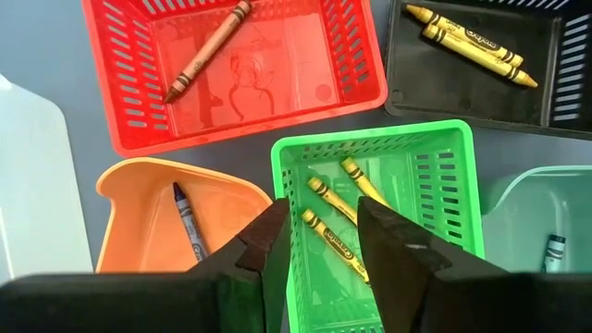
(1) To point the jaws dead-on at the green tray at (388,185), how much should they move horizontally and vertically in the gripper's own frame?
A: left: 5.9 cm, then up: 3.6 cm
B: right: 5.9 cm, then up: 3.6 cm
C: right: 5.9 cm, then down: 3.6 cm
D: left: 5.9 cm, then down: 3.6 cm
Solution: C: right: 5.9 cm, then down: 3.6 cm
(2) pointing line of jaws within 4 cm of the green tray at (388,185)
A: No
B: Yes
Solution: A: No
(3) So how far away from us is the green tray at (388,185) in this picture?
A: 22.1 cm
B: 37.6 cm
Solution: A: 22.1 cm
